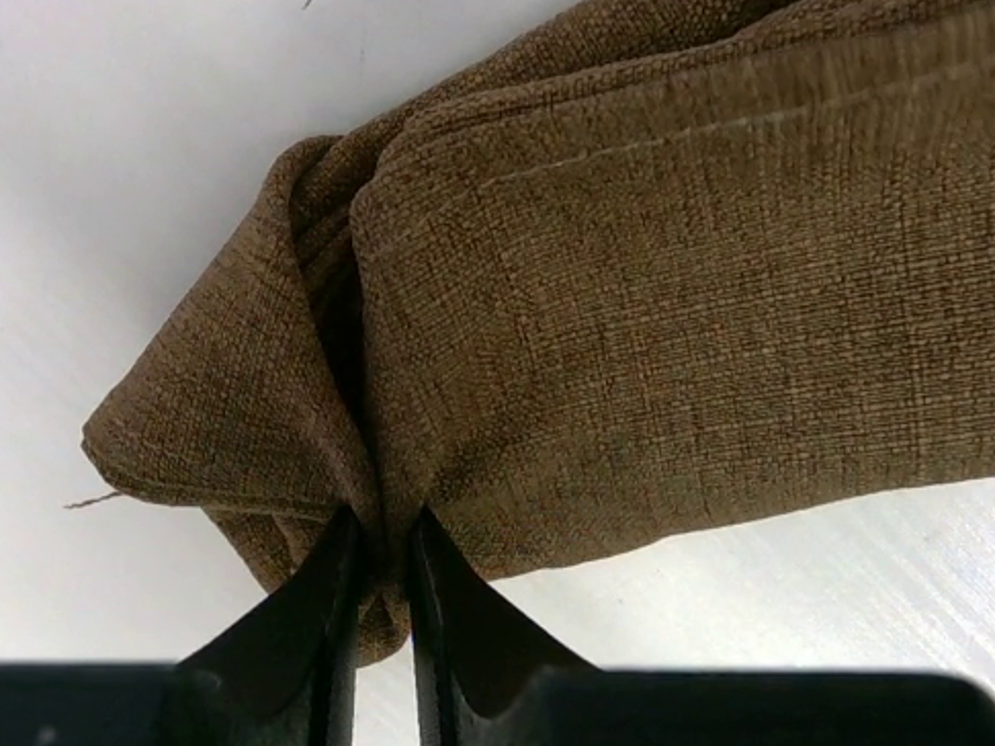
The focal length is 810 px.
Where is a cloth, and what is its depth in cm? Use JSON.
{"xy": [701, 261], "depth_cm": 11.2}
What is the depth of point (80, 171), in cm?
14.2
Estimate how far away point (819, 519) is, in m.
0.142
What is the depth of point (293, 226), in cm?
12.2
